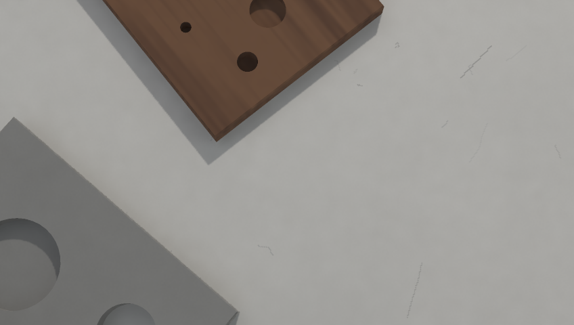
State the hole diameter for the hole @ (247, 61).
0.8 cm.
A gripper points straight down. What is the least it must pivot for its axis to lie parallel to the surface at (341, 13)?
90°.
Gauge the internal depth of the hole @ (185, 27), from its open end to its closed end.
0.7 cm.
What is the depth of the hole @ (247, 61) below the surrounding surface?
0.8 cm.
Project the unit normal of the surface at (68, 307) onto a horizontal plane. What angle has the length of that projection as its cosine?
90°.
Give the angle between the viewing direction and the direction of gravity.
10°.
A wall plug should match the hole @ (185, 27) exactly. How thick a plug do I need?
0.4 cm.
